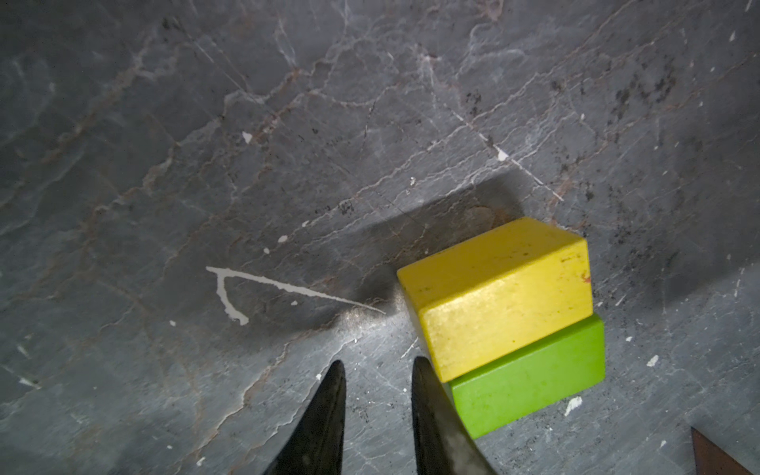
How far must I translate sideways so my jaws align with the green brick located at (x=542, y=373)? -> To be in line with the green brick located at (x=542, y=373), the fingertips should slide 5.8 cm to the right.
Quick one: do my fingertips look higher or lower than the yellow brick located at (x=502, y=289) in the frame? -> The fingertips are lower in the frame.
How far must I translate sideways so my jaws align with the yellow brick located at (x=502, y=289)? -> To be in line with the yellow brick located at (x=502, y=289), the fingertips should slide 3.9 cm to the right.
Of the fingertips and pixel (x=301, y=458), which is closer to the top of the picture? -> The fingertips are nearer the top of the picture than pixel (x=301, y=458).
